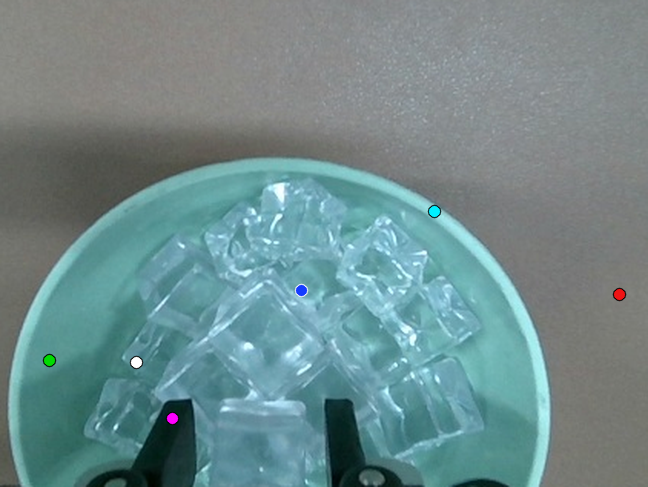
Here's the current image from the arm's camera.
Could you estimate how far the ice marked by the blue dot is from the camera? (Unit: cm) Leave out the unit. 17.3
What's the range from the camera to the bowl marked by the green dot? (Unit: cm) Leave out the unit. 15.4
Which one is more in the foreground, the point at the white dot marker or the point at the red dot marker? point at the white dot marker
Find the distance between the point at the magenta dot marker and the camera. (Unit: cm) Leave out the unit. 14.8
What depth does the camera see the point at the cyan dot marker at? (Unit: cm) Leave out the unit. 14.0
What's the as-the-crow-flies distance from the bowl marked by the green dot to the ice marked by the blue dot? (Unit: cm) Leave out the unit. 7.0
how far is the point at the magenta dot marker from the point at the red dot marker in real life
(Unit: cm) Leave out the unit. 14.8
